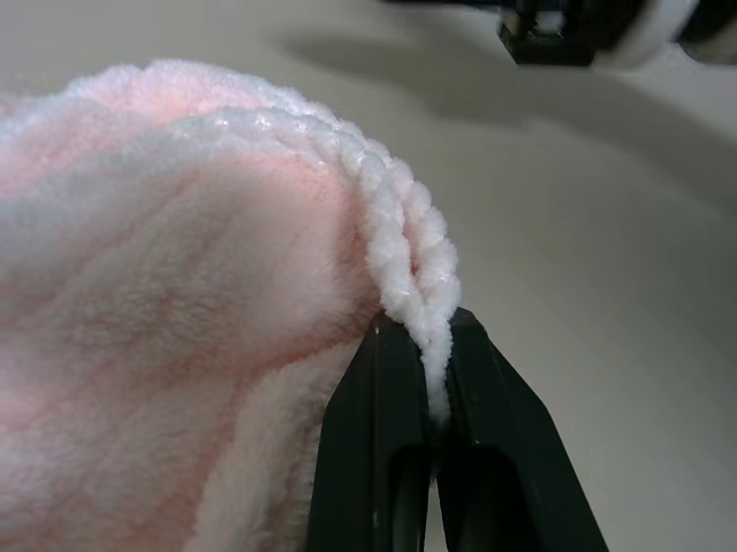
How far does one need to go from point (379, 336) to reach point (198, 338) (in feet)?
0.123

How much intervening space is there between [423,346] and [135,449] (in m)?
0.054

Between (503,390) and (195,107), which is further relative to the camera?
(195,107)

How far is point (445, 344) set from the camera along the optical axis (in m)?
0.072

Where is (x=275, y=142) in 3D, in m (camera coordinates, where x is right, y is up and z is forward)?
(-0.023, 0.033, 0.111)

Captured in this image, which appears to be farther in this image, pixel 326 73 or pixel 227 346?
pixel 326 73

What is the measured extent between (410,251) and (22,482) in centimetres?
7.9

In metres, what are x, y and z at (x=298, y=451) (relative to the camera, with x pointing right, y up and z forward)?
(-0.011, -0.027, 0.071)

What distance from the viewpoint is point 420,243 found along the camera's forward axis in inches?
3.33

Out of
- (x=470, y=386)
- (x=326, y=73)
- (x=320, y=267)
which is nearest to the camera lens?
(x=470, y=386)

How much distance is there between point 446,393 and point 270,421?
30 mm

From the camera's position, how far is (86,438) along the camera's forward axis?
8.1 cm

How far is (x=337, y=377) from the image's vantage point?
81mm

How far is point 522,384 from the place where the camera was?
6.8cm

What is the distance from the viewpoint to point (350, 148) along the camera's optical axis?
10.5 centimetres

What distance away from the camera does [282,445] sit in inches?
2.85

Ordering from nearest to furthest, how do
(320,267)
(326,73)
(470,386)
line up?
(470,386) < (320,267) < (326,73)

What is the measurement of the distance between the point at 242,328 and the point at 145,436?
0.026m

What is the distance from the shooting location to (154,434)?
8.1 centimetres

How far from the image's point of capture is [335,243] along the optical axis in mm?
96

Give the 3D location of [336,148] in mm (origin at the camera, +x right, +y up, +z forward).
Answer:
(-7, 30, 107)

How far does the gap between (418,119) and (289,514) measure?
163mm
